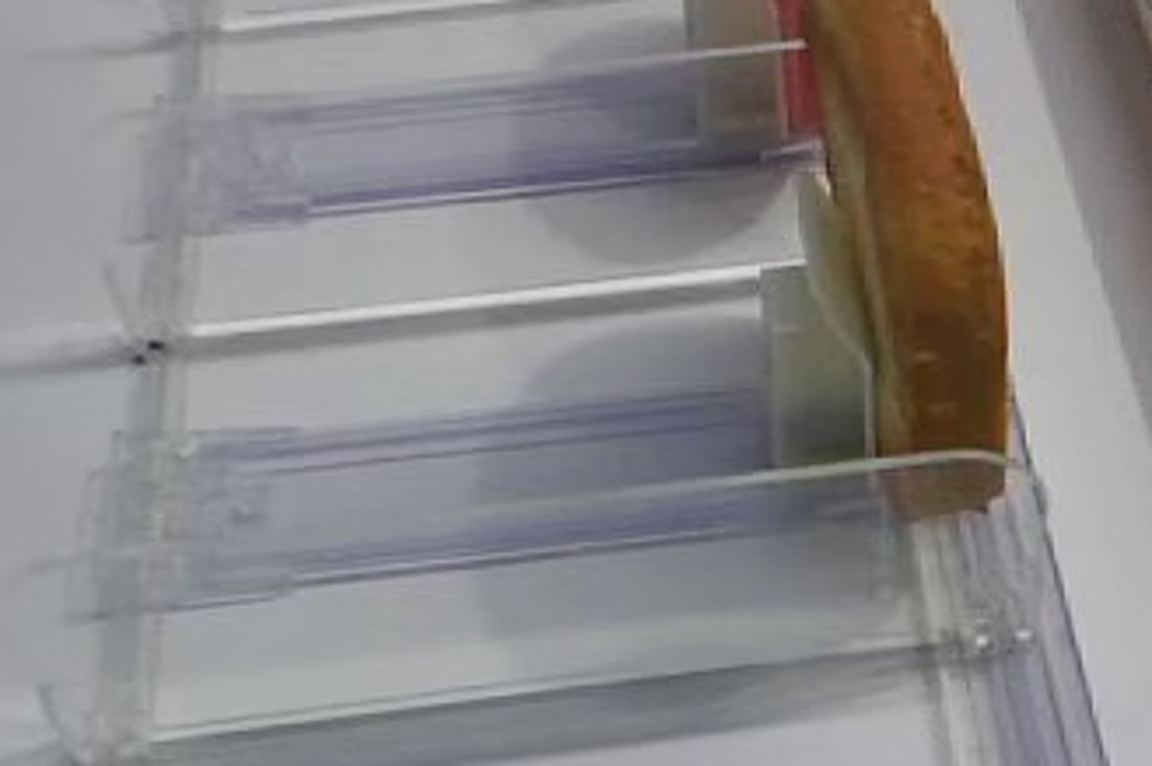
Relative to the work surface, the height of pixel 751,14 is 41 mm.
